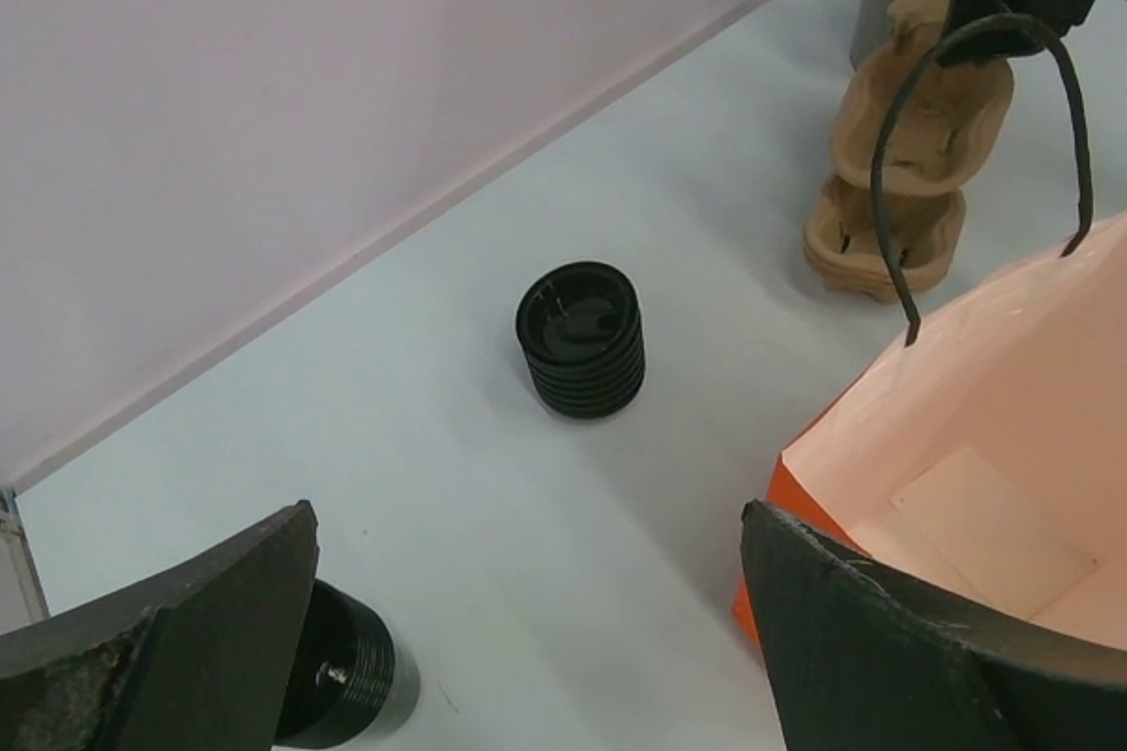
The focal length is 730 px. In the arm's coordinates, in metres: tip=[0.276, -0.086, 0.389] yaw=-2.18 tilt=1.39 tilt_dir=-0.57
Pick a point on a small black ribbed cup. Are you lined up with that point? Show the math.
Small black ribbed cup: pixel (579, 332)
Where the gripper would land, going straight down: (653, 735)
Offset right in the picture ≈ -0.028 m
Offset up in the picture ≈ 0.269 m
Picture right, in the arm's axes = (cos(yaw), sin(yaw)) = (cos(-2.18), sin(-2.18)) = (-0.572, -0.820)
Picture up, in the arm's axes = (-sin(yaw), cos(yaw)) = (0.820, -0.572)
Move = offset right × picture right + offset up × picture up = -0.028 × (-0.572, -0.820) + 0.269 × (0.820, -0.572) = (0.237, -0.131) m
New position = tip + move = (0.276, -0.086) + (0.237, -0.131) = (0.513, -0.217) m
Length of the move = √(0.237² + (-0.131)²) = 0.271 m
Lined up (within 0.02 m)? 0.271 ≥ 0.02, so no
